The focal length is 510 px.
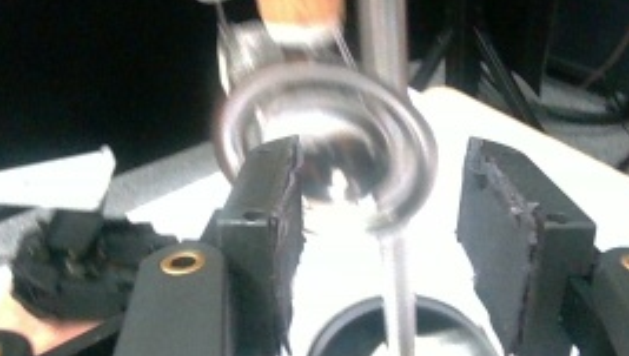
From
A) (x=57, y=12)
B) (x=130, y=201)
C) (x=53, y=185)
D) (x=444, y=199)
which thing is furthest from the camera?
(x=130, y=201)

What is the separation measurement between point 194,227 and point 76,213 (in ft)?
0.59

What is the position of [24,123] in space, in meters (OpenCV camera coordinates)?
(-0.620, -0.117, 1.110)

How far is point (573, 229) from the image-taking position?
6.9cm

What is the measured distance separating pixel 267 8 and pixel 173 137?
123.9cm

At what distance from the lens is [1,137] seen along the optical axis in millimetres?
1101

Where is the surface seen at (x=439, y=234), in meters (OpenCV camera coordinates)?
(0.108, 0.048, 0.439)

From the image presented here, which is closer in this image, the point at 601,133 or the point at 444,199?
the point at 444,199

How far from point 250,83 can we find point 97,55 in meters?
1.10

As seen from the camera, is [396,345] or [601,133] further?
[601,133]

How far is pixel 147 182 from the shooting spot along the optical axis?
134.3 cm

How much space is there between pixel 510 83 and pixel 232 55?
1.40 meters

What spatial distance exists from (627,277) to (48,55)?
3.889ft

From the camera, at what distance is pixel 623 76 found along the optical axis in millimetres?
1460

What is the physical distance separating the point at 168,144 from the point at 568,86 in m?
1.30

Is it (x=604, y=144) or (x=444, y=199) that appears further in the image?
(x=604, y=144)

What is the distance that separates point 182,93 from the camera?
125.9cm

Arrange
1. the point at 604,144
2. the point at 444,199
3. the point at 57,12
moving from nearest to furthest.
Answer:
1. the point at 444,199
2. the point at 57,12
3. the point at 604,144

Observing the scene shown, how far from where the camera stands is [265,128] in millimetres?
137

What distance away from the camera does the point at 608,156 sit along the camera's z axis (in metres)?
1.42

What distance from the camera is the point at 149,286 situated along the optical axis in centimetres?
6.5

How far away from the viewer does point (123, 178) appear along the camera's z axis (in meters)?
1.36

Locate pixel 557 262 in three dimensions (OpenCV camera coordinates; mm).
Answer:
(34, 12, 72)
